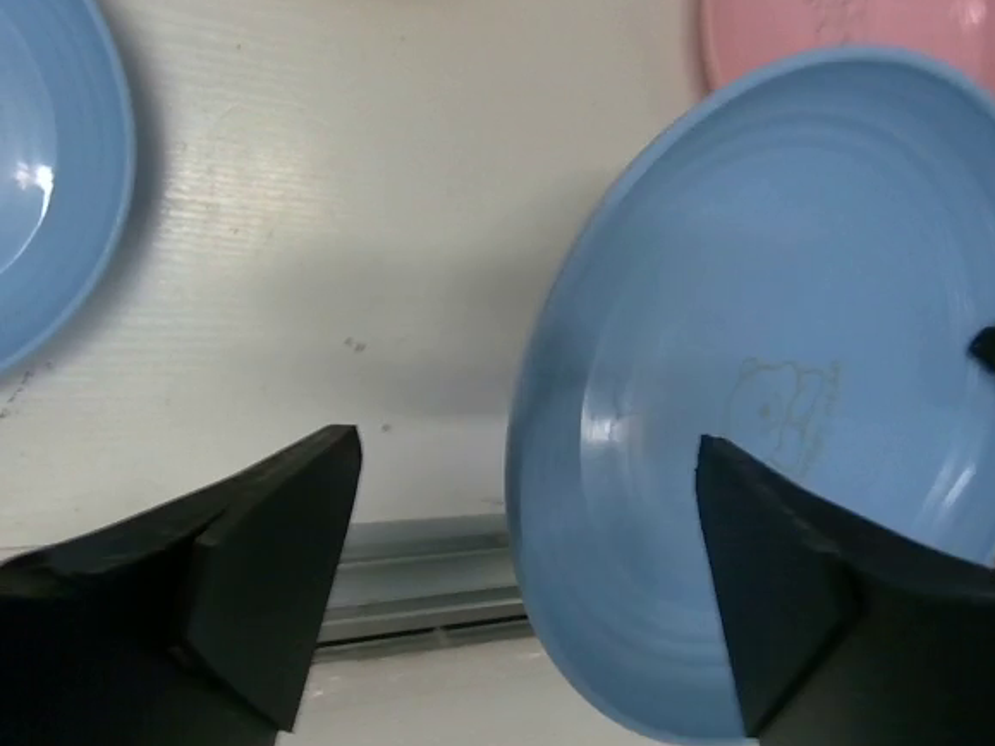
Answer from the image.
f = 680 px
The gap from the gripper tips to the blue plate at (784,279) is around 10 centimeters.
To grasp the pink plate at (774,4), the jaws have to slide right.
